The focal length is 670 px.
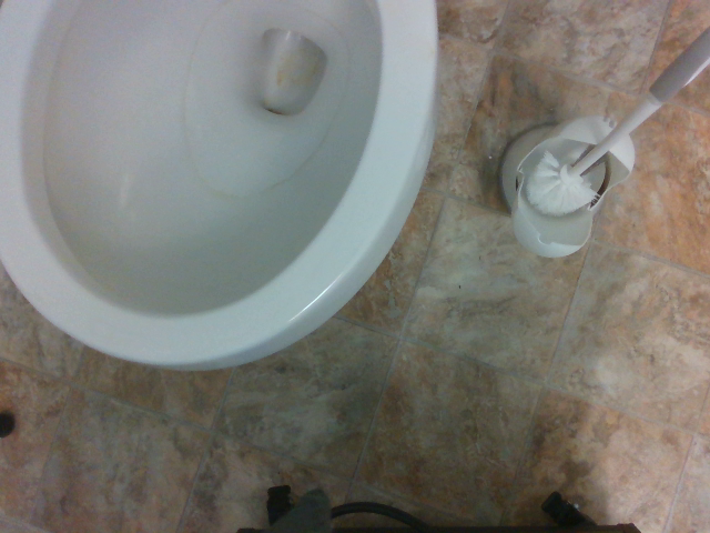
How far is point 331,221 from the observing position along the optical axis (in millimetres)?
520

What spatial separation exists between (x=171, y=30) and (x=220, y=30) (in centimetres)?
5.9

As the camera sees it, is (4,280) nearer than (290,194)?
No

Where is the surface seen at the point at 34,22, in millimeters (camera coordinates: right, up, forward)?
(-255, 188, 539)

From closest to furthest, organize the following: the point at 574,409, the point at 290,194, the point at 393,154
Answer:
the point at 393,154 < the point at 290,194 < the point at 574,409

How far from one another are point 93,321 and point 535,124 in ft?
2.028

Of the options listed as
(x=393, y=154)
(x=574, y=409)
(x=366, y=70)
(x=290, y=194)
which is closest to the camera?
(x=393, y=154)

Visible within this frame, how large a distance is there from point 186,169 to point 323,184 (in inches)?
6.06

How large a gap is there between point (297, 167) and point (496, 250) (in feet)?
1.072

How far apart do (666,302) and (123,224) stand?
26.48 inches

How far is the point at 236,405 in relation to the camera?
35.38 inches

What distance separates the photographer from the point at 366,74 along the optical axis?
0.607 metres

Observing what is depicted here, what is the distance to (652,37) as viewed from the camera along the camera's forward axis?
89.2 cm

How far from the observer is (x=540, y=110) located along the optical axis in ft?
2.940

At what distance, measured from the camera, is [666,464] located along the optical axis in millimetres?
873

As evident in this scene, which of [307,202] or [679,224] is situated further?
[679,224]

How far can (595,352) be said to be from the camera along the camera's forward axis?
88.1cm

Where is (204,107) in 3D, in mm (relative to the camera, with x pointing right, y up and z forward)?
(-161, 162, 717)

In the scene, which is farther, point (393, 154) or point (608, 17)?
point (608, 17)

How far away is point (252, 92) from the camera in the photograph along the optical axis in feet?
2.564

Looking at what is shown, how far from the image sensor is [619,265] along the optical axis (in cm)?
88.4

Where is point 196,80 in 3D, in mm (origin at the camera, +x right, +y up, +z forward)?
(-168, 188, 710)

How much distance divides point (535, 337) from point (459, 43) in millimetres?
402
